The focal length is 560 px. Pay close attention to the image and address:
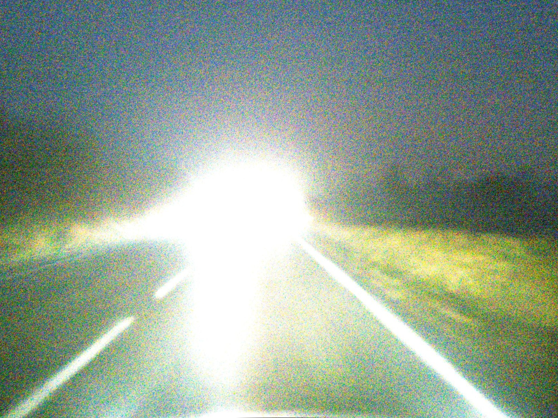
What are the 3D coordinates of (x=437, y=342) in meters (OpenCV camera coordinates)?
(1.87, 1.50, 6.63)

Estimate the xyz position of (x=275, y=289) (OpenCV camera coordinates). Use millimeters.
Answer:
(-68, 1438, 10596)

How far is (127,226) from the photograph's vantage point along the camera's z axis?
124 feet

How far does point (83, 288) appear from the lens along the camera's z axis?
10.4 metres

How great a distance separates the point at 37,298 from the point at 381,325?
219 inches

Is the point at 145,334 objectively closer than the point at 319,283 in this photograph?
Yes

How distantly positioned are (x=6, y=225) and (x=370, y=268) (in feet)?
48.6

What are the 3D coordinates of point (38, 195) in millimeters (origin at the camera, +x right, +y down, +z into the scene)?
(-10861, -562, 25438)

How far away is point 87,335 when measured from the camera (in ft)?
22.0

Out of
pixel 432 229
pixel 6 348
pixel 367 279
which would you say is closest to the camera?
pixel 6 348

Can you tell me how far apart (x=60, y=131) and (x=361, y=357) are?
26241 millimetres

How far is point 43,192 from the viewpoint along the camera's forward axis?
25813 millimetres

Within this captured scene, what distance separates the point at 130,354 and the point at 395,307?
443 cm

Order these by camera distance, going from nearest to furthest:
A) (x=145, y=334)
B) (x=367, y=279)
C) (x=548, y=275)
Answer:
(x=145, y=334), (x=548, y=275), (x=367, y=279)

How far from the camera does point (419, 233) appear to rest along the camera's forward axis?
21.8 m

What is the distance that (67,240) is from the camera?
2469 cm

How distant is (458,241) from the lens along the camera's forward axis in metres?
18.4

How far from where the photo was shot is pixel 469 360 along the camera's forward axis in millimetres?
6035

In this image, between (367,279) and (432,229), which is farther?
(432,229)

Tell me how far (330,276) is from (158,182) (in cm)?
3896

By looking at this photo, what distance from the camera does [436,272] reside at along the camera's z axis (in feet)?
48.8

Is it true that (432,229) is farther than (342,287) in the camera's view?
Yes

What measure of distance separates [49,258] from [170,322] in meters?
9.77
